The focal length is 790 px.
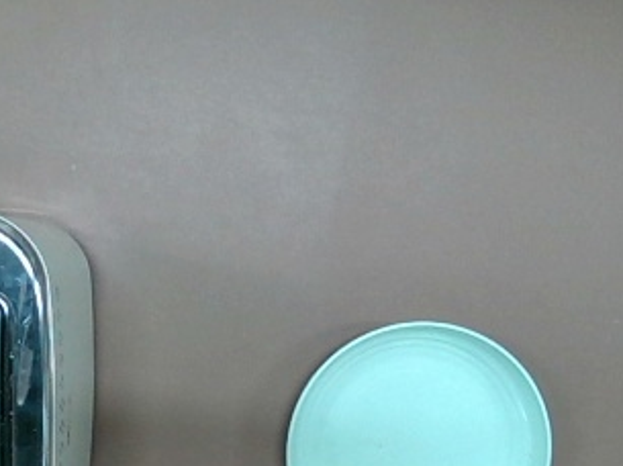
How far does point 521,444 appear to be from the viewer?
2.032ft

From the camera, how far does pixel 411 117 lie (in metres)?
0.62

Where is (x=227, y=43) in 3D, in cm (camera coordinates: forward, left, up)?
(60.6, 6.4, 13.9)

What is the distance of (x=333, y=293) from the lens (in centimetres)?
61.3

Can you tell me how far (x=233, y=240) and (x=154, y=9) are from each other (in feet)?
0.59

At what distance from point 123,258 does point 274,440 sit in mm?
183

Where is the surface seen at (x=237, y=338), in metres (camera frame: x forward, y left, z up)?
(0.603, 0.056, -0.081)

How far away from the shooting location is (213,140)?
603 mm

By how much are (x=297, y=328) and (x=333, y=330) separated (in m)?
0.03

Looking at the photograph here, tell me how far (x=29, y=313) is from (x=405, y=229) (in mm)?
309

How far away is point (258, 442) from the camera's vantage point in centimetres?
60.4

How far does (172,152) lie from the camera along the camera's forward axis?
599 mm

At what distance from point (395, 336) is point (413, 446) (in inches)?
3.45

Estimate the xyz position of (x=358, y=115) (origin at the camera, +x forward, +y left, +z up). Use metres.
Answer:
(0.617, -0.033, 0.086)

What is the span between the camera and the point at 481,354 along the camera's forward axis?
61.5cm

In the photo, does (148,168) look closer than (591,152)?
Yes

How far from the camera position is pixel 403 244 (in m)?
0.62

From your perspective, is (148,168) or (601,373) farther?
(601,373)

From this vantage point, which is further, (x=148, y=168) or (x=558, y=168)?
(x=558, y=168)

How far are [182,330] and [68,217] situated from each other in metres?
0.12

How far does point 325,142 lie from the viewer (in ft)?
2.02
